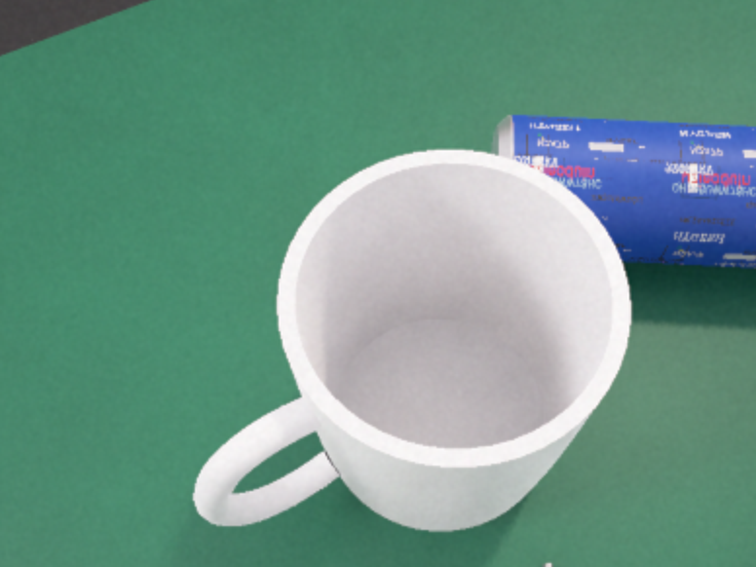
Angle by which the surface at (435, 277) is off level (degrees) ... 88
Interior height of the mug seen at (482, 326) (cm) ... 9.8
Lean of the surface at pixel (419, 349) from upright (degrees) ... 90
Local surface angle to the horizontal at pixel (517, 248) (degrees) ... 89
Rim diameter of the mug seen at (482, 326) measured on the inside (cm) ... 8.3
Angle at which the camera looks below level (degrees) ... 62
